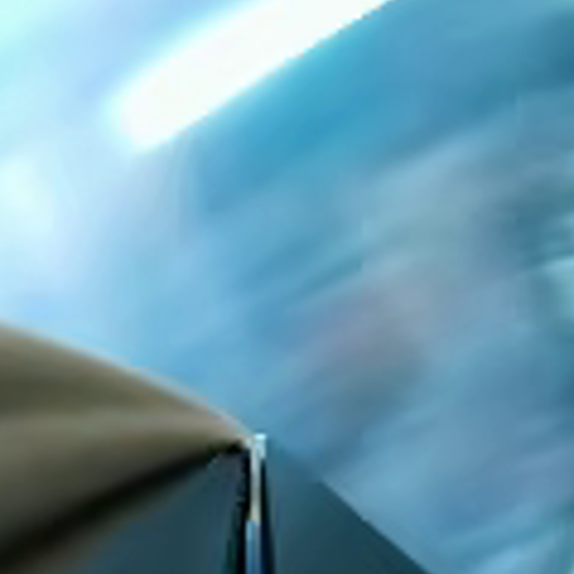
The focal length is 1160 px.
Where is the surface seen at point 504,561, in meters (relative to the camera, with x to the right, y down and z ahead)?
(0.137, 0.174, 0.735)

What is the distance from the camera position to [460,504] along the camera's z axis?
72.8 cm

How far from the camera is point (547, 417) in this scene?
819 millimetres

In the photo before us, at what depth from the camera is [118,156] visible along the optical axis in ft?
2.085

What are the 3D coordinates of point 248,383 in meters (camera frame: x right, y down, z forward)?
(-0.021, 0.054, 0.641)

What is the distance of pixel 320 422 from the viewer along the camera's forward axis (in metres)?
0.669

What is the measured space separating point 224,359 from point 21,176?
0.147m

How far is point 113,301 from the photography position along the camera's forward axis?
59.7 cm

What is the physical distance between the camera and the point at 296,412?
2.158 feet

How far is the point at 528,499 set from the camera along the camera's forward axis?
2.543ft

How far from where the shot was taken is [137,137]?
2.139ft

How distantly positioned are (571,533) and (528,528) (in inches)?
1.83

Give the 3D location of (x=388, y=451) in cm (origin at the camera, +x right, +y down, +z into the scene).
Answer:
(6.1, 9.9, 70.0)

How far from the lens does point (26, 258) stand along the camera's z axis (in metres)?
0.570
